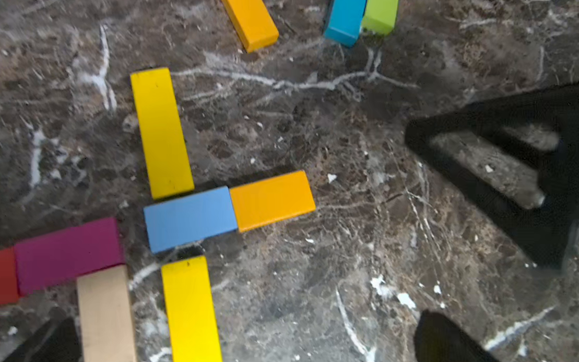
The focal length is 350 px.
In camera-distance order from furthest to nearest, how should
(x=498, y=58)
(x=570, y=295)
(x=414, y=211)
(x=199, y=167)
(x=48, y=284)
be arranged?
(x=498, y=58) > (x=570, y=295) > (x=414, y=211) > (x=199, y=167) > (x=48, y=284)

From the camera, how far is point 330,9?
1.049ft

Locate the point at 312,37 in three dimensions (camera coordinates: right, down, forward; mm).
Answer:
(20, -124, 316)

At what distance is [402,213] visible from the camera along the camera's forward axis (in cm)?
30.7

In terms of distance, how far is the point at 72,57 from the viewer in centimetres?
24.7

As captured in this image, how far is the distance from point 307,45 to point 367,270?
184 mm

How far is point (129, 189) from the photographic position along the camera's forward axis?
244 millimetres

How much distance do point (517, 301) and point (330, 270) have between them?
15.7 cm

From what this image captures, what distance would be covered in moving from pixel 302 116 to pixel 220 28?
0.335 ft

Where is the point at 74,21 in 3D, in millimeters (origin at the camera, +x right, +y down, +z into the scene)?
(-175, -121, 251)

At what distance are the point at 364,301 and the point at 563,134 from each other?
0.585 feet

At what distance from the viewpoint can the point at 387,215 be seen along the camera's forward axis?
30.3 centimetres

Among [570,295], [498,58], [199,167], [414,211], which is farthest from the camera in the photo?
[498,58]

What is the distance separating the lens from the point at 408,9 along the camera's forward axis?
35.6 cm

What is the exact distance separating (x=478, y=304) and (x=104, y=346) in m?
0.27

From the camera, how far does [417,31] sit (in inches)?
13.93

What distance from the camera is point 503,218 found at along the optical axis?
162mm

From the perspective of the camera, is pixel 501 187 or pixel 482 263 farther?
pixel 501 187

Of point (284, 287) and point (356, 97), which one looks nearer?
point (284, 287)

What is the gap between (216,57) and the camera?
0.931ft

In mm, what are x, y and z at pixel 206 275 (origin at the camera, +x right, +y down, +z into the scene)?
(-56, 57, 237)

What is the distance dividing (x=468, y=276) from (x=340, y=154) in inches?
5.24

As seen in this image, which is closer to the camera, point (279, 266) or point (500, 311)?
point (279, 266)
